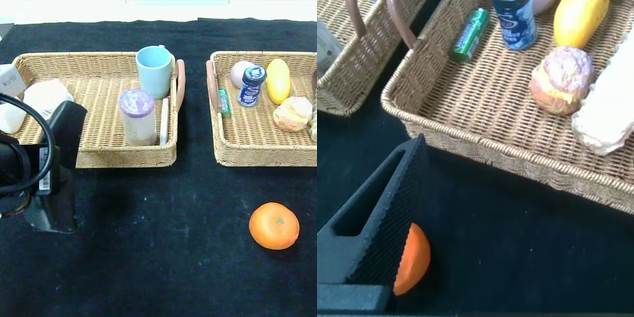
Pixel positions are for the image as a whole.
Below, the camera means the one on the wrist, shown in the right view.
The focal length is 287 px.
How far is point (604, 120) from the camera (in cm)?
29.4
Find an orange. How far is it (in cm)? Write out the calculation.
Position in the image: (410, 259)
Endpoints: (406, 292), (423, 232)
Span in the image = √((423 − 406)² + (292 − 232)²) = 62 px
Actual span ≈ 5.9 cm
Distance from the camera = focal length × actual span / span in the image = 287 × 5.9 / 62 = 27.3 cm
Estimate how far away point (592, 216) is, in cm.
30.7
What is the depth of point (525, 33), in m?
0.370
